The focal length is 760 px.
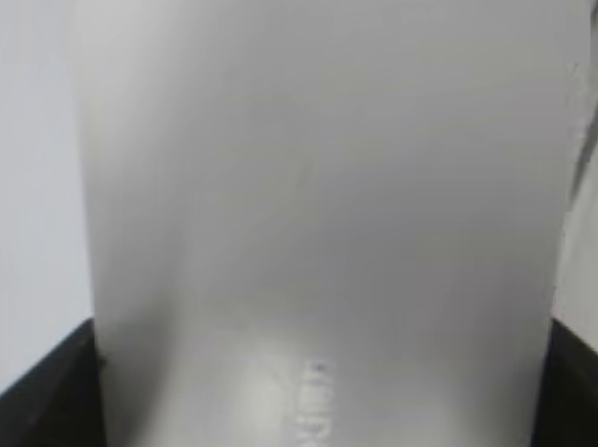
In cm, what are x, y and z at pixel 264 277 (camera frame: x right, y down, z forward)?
(-0.5, 0.8, 10.8)

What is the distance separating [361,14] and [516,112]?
2.4cm

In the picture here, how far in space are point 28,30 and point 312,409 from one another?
139 millimetres

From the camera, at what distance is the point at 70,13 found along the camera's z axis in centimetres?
20.2

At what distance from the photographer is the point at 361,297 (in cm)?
10.9

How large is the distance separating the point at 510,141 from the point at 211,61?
4.1 cm

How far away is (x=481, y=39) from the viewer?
0.10m

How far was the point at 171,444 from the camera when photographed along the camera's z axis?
4.61 inches

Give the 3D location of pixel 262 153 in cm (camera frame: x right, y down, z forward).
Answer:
(-0.5, -0.9, 10.3)

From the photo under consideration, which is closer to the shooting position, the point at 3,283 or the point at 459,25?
the point at 459,25

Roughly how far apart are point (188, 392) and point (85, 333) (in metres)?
0.02

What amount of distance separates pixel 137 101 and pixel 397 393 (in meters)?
0.06

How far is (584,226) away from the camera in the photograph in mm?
226

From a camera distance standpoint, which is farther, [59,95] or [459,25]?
[59,95]

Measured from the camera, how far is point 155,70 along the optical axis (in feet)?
0.33

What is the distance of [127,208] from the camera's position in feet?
0.35

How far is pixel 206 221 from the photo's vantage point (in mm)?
106

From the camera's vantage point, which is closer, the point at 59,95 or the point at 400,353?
the point at 400,353

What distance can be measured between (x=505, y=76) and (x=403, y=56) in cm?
1.4

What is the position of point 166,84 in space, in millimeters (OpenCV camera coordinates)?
(-18, -18, 101)

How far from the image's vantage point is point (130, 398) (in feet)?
0.38
